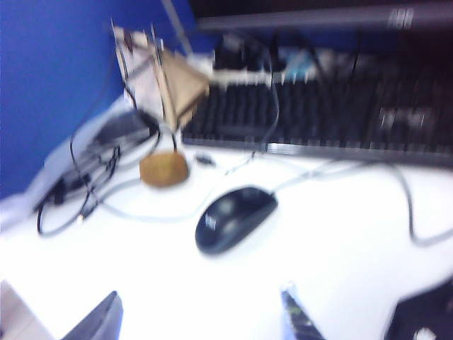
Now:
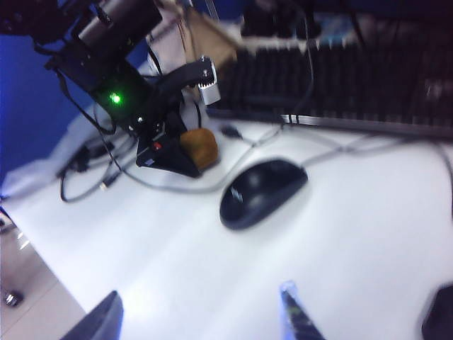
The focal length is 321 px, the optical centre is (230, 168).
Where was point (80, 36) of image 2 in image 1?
moved
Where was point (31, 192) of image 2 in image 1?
[6, 227]
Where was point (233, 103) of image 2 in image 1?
[206, 133]
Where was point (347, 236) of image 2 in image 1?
[315, 256]
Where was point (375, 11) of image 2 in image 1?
[334, 47]
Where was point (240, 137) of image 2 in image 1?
[213, 166]
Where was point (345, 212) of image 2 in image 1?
[313, 233]
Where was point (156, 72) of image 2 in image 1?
[132, 105]
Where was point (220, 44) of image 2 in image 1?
[192, 80]
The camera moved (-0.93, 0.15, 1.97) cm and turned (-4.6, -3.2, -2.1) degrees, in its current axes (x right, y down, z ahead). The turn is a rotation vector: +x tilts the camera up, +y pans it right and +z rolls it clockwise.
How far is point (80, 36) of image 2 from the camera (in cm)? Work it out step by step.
Same point in image 1: it moved, so can't triangulate
Depth ≈ 29.9 cm
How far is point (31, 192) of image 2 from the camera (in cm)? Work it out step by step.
Same point in image 1: (6, 227)
Lens distortion: small
Without the rotation = (6, 227) rotated by (4.6, 3.2, 2.1) degrees = (32, 192)
Parallax in x = 32 − 31 = 1 px, too small to triangulate
Depth ≈ 54.8 cm
